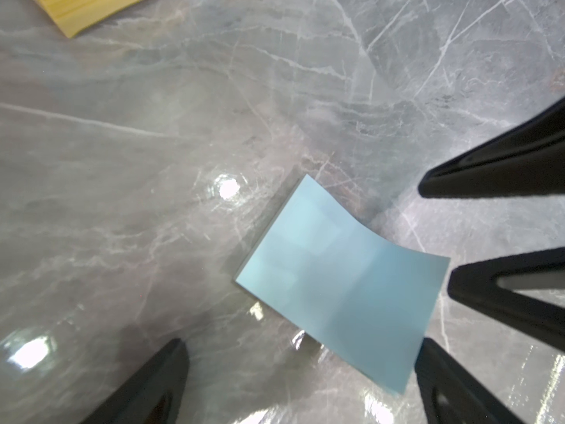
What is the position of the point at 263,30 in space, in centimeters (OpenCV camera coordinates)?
(-0.9, -8.2, 12.5)

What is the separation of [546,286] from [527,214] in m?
0.128

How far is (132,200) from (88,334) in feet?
0.146

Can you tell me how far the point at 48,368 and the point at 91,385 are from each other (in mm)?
14

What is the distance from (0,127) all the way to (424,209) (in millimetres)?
184

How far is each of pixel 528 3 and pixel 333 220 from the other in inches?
10.31

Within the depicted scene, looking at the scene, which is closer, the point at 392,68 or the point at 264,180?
the point at 264,180

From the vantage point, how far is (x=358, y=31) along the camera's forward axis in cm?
14.3

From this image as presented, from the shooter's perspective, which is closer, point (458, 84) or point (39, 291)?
point (39, 291)

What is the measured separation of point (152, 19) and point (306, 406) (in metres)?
0.167

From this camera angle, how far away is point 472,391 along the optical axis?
0.225 ft

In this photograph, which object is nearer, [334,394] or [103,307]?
[103,307]

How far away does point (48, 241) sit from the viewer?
0.311 ft

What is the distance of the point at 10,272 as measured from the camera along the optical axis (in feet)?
0.300

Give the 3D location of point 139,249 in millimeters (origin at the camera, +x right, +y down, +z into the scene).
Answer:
(-52, 13, 102)

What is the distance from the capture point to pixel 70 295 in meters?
0.095

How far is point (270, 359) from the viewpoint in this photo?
11.3cm

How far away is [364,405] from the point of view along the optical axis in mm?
124

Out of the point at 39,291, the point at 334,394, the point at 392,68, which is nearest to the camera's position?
the point at 39,291

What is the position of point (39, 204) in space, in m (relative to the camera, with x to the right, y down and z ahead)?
(-0.081, -0.003, 0.095)

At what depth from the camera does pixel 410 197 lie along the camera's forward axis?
0.143 metres

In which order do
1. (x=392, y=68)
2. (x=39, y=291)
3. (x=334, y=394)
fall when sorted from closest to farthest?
(x=39, y=291) → (x=334, y=394) → (x=392, y=68)

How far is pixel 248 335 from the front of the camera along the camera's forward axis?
111 mm
